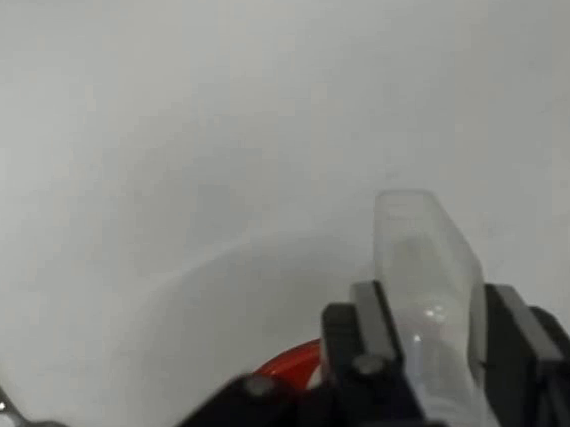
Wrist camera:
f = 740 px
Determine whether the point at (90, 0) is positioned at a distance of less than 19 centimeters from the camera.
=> Nope.
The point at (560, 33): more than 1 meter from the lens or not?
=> Nope.
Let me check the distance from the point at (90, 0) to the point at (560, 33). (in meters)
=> The direct distance between the point at (90, 0) and the point at (560, 33) works out to 0.269 meters.
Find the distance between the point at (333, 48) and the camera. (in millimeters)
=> Seen from the camera, the point at (333, 48) lies at a depth of 427 millimeters.
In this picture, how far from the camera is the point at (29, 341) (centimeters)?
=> In this image, the depth of the point at (29, 341) is roughly 41.1 centimeters.
